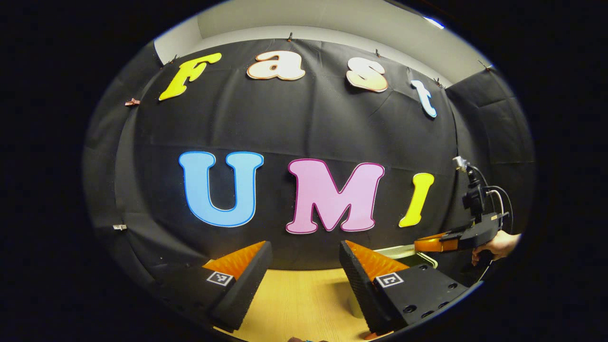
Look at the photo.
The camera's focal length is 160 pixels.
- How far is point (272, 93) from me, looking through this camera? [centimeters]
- 42.4 centimeters
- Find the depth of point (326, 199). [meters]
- 0.500 meters
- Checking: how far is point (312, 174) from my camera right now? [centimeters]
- 48.5 centimeters
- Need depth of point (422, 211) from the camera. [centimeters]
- 53.8 centimeters
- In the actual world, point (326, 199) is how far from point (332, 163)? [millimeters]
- 138 millimeters
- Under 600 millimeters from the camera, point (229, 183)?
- yes
